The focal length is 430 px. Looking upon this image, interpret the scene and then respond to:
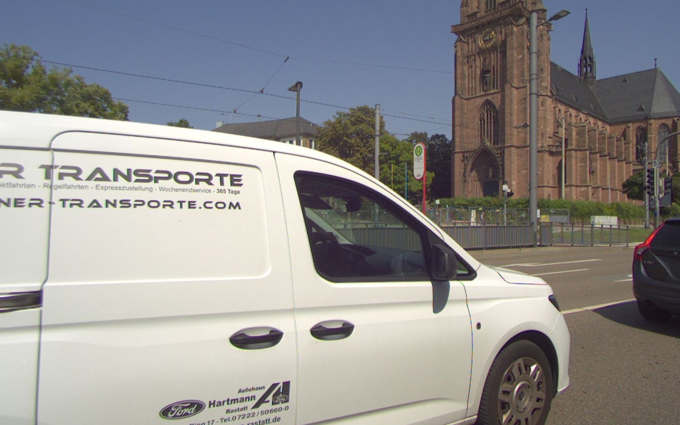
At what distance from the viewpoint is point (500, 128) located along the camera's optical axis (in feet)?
227

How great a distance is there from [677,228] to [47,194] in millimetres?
6314

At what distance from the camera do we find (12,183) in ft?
4.85

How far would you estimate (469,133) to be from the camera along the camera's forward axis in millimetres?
73148

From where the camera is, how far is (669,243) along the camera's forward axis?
527 cm

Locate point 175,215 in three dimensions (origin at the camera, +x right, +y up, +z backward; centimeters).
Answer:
(-65, -1, -166)

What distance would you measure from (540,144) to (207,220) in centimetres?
7860

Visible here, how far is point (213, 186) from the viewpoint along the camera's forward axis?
178 cm

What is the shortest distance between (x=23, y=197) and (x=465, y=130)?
252 feet

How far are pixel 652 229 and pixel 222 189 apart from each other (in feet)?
19.0

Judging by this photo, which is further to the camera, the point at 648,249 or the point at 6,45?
the point at 648,249

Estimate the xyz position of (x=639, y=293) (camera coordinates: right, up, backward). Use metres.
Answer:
(3.77, -0.98, -5.47)

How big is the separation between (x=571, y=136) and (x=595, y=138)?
1026 centimetres

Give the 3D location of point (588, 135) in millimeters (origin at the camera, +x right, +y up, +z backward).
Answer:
(42717, 12709, -73954)

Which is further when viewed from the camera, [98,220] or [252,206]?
[252,206]

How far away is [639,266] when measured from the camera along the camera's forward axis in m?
5.57

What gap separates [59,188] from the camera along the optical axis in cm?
151

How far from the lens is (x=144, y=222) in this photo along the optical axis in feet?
5.18

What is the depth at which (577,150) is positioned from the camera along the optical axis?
70.5 meters

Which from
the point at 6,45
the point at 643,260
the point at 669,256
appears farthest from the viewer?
the point at 643,260

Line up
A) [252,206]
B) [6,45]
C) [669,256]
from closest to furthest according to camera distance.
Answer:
[6,45] < [252,206] < [669,256]

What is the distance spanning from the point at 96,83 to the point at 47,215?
0.51 metres

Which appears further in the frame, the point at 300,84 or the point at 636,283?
the point at 636,283
